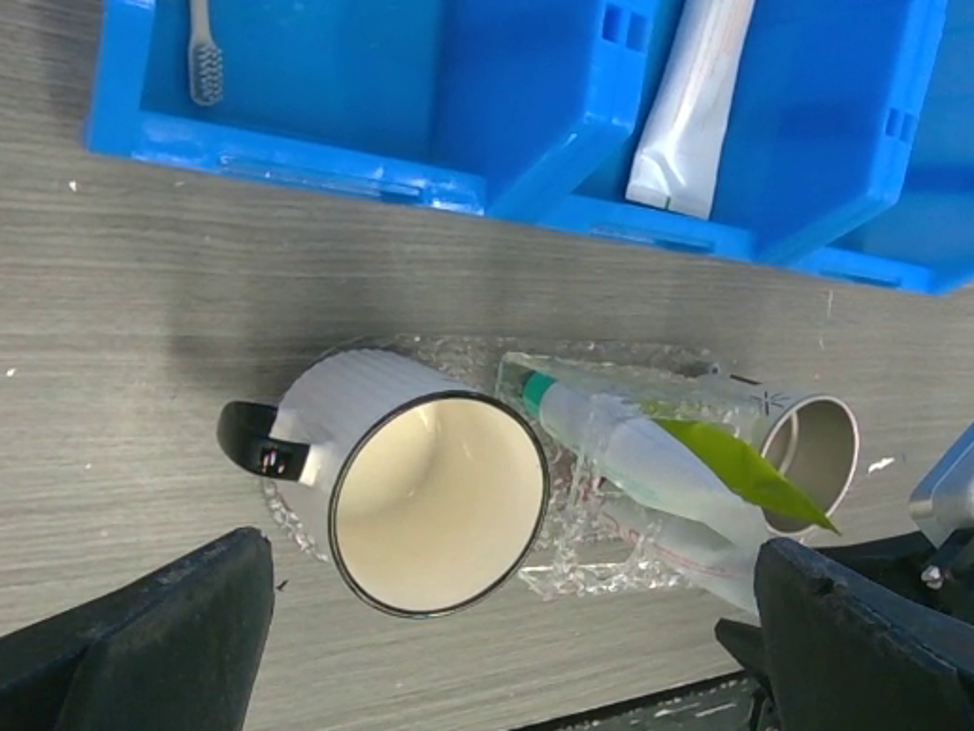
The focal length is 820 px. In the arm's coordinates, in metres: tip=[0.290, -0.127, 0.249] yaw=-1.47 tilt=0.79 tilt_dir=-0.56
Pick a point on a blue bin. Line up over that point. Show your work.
Blue bin: pixel (456, 102)
Spot straight below the gripper: (225, 362)
Gap right in the picture ≈ 0.100 m
Gap up in the picture ≈ 0.105 m
Picture right, in the arm's axes = (cos(yaw), sin(yaw)) = (cos(-1.47), sin(-1.47)) = (0.101, -0.995)
Picture up, in the arm's axes = (-sin(yaw), cos(yaw)) = (0.995, 0.101)
Move = gap right * picture right + gap up * picture up = 0.100 * (0.101, -0.995) + 0.105 * (0.995, 0.101) = (0.115, -0.089) m
Target = tip + move = (0.290, -0.127) + (0.115, -0.089) = (0.405, -0.216) m
Distance to move = sqrt(0.115^2 + (-0.089)^2) = 0.145 m
Already lined up (within 0.02 m)? 0.145 >= 0.02, so no
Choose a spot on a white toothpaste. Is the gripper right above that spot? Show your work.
White toothpaste: pixel (682, 130)
Spot straight below the gripper: (225, 362)
Gap right in the picture ≈ 0.221 m
Gap up in the picture ≈ 0.100 m
Picture right, in the arm's axes = (cos(yaw), sin(yaw)) = (cos(-1.47), sin(-1.47)) = (0.101, -0.995)
Picture up, in the arm's axes = (-sin(yaw), cos(yaw)) = (0.995, 0.101)
Move = gap right * picture right + gap up * picture up = 0.221 * (0.101, -0.995) + 0.100 * (0.995, 0.101) = (0.122, -0.210) m
Target = tip + move = (0.290, -0.127) + (0.122, -0.210) = (0.412, -0.337) m
Distance to move = sqrt(0.122^2 + (-0.210)^2) = 0.243 m
Lined up (within 0.02 m)? 0.243 >= 0.02, so no
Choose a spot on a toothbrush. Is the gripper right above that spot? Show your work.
Toothbrush: pixel (206, 83)
Spot straight below the gripper: (225, 362)
Gap right in the picture ≈ 0.000 m
Gap up in the picture ≈ 0.107 m
Picture right, in the arm's axes = (cos(yaw), sin(yaw)) = (cos(-1.47), sin(-1.47)) = (0.101, -0.995)
Picture up, in the arm's axes = (-sin(yaw), cos(yaw)) = (0.995, 0.101)
Move = gap right * picture right + gap up * picture up = 0.000 * (0.101, -0.995) + 0.107 * (0.995, 0.101) = (0.106, 0.011) m
Target = tip + move = (0.290, -0.127) + (0.106, 0.011) = (0.396, -0.116) m
Distance to move = sqrt(0.106^2 + 0.011^2) = 0.107 m
Lined up (within 0.02 m)? 0.107 >= 0.02, so no
